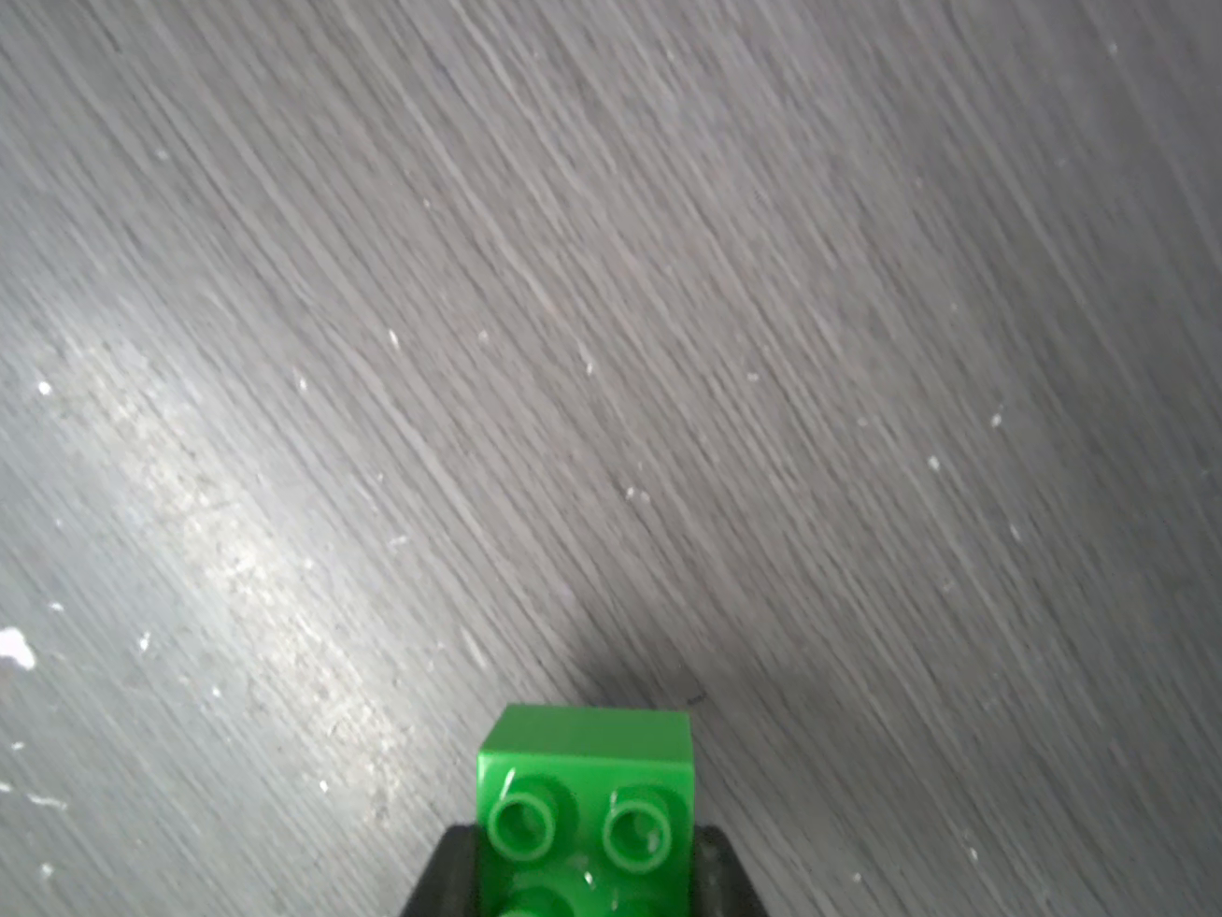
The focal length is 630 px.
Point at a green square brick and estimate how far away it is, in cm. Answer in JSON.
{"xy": [587, 778], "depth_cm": 8.9}
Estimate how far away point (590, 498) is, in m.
0.125
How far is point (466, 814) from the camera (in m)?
0.132
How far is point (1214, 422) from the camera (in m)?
0.125
